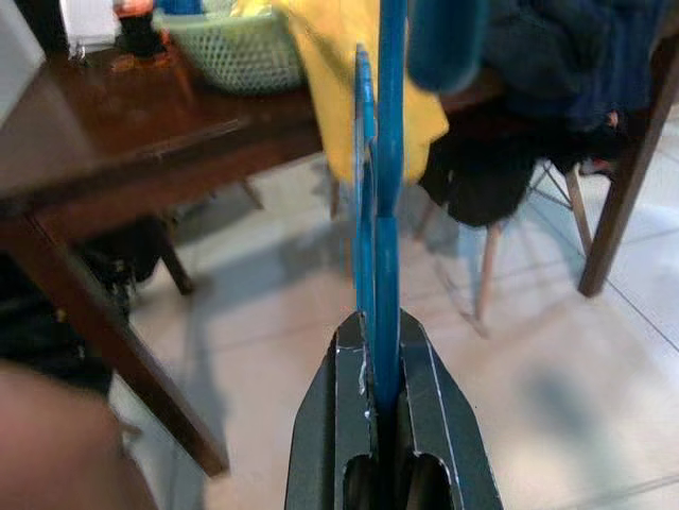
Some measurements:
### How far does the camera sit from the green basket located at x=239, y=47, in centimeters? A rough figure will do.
42 cm.

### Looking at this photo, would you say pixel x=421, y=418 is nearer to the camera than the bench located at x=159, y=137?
Yes.

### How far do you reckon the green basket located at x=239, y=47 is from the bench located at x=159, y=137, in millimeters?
118 mm.

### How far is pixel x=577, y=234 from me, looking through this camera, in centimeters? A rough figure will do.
114 cm.

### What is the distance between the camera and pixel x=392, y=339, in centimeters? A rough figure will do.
8 cm.

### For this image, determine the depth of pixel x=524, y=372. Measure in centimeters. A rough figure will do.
86 cm.

